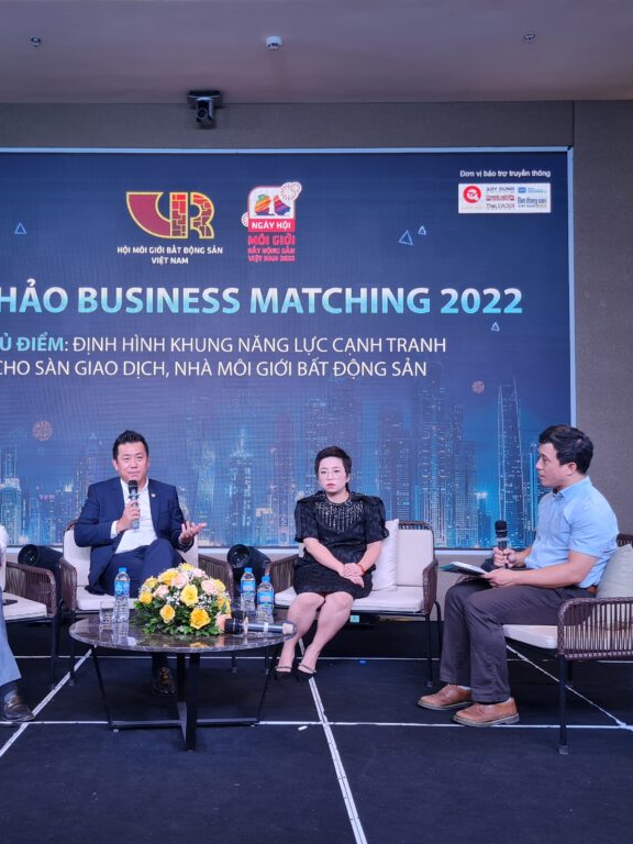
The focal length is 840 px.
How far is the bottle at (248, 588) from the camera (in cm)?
349.3
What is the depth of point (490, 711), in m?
3.421
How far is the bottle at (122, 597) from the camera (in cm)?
347.8
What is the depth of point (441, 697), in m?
3.667
